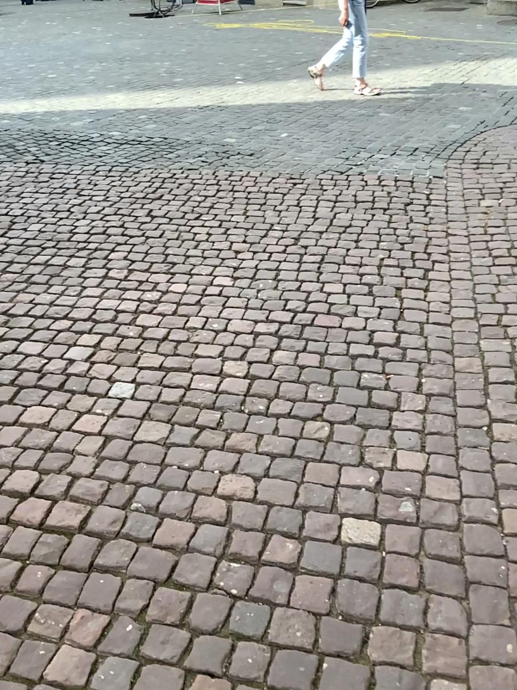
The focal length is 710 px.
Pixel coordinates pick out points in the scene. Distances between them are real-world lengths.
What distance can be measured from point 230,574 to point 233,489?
336mm

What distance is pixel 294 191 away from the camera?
4.75 m

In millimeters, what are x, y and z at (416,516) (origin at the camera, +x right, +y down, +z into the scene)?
(449, 488, 2042)

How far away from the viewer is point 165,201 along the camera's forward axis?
4.59m

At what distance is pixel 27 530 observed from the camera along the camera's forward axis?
200cm

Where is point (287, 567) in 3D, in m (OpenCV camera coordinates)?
(0.08, 0.59, 1.88)

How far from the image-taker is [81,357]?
9.37 feet

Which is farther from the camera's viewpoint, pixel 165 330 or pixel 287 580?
pixel 165 330

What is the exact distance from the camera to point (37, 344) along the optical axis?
2964 millimetres

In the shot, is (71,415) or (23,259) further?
(23,259)

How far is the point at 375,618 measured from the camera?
1737 mm

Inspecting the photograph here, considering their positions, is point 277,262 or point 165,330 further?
point 277,262

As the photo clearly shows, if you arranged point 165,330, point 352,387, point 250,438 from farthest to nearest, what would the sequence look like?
point 165,330 > point 352,387 > point 250,438

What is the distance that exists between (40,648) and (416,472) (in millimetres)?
1187

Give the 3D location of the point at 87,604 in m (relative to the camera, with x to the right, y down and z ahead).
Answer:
(-0.43, 0.65, 1.78)

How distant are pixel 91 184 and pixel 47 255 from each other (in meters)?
1.27

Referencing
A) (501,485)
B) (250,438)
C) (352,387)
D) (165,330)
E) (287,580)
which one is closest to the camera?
(287,580)

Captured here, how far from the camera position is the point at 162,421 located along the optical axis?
97.1 inches

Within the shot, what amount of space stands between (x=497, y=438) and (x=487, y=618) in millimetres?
742

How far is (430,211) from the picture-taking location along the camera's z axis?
433 centimetres

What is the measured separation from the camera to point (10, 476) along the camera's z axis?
2.21 m

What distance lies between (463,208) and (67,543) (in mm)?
3284

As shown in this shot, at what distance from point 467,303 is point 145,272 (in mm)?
1562
